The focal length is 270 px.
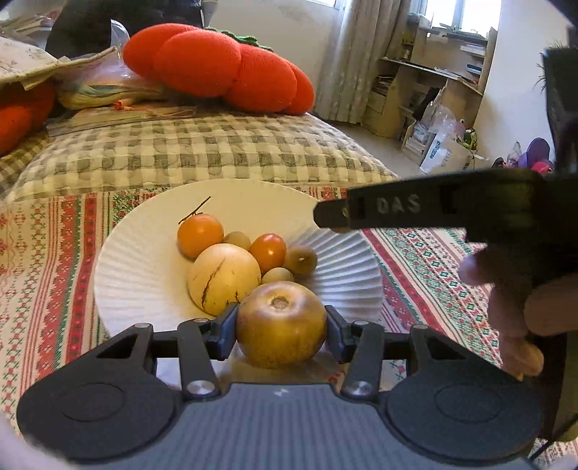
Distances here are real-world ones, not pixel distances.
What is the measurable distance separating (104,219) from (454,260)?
0.427 meters

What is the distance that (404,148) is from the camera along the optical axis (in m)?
1.806

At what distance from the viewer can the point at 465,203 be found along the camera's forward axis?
77 millimetres

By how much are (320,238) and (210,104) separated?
12.74 inches

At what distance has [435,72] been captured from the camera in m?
1.317

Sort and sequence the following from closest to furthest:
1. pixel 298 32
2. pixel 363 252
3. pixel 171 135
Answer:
pixel 363 252 → pixel 171 135 → pixel 298 32

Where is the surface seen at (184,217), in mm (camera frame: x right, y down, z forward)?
(-88, -27, 233)

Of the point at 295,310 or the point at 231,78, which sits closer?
the point at 295,310

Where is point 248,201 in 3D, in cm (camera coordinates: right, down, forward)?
(-3.1, -4.5, 26.0)

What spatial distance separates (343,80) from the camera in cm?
180.2

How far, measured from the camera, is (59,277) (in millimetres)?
192

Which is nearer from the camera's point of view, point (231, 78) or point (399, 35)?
point (231, 78)

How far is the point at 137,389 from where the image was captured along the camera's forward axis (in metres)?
0.054

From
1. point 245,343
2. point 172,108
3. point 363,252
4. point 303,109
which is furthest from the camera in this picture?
point 303,109

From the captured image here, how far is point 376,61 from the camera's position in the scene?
1.782 m

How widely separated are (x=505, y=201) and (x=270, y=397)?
9.2cm

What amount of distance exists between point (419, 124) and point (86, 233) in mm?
2036

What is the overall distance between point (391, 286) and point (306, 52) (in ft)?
7.251

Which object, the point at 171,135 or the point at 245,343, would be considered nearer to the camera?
the point at 245,343

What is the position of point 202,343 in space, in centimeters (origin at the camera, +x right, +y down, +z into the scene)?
(-2.6, 3.2, 8.4)

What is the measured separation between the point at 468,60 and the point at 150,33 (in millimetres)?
2235

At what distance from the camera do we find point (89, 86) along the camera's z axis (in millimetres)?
334

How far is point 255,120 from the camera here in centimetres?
36.9
